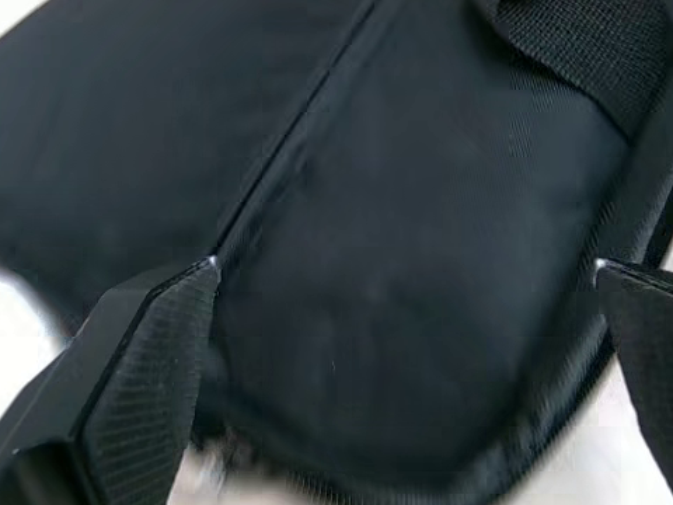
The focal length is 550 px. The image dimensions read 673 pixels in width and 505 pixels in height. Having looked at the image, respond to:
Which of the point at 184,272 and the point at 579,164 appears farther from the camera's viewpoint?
the point at 579,164

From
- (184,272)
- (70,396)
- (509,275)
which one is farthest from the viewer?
(509,275)

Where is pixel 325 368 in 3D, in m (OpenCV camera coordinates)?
(-0.003, 0.028, 0.135)

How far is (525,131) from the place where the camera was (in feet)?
0.492

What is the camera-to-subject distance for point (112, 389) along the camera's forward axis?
0.209 ft

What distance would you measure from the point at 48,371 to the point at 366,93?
12.3cm

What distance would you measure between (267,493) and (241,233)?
6.4 centimetres

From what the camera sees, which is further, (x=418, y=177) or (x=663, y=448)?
(x=418, y=177)

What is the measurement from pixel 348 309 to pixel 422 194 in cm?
3.7

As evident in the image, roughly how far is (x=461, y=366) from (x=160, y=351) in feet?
0.250

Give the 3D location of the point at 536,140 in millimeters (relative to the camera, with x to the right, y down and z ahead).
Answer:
(55, -30, 148)

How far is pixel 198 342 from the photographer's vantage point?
0.318 ft

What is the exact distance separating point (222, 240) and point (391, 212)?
0.045m

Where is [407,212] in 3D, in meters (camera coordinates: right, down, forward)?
(0.019, -0.011, 0.146)

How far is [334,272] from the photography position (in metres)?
0.143

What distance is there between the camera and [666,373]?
0.079 m

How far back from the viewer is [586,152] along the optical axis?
14.7 centimetres

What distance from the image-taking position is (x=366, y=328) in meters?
0.137

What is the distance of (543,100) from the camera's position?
0.152 meters

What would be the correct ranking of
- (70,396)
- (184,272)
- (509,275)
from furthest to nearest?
(509,275) > (184,272) > (70,396)

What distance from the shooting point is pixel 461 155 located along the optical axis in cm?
15.1

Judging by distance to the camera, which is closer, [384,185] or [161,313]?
[161,313]

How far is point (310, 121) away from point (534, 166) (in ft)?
0.210
